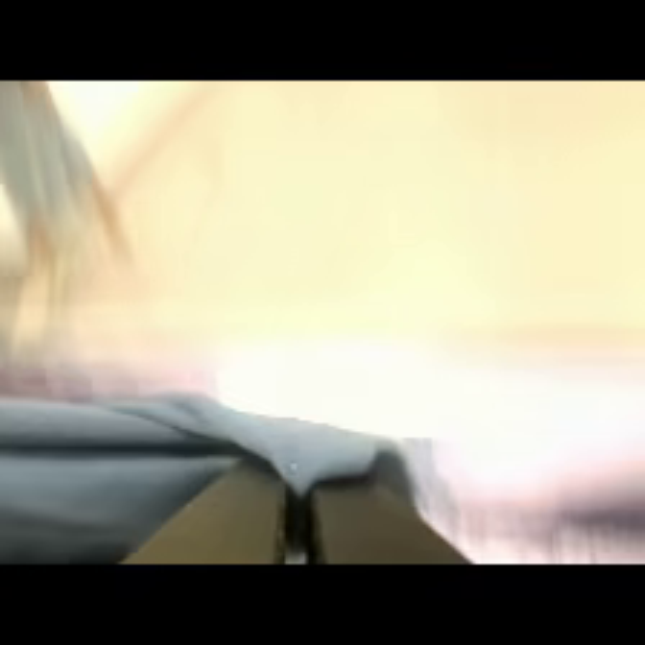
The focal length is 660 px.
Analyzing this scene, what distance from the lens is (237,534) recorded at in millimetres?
106

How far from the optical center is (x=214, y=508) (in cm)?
11.6

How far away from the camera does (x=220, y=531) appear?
10.7 centimetres
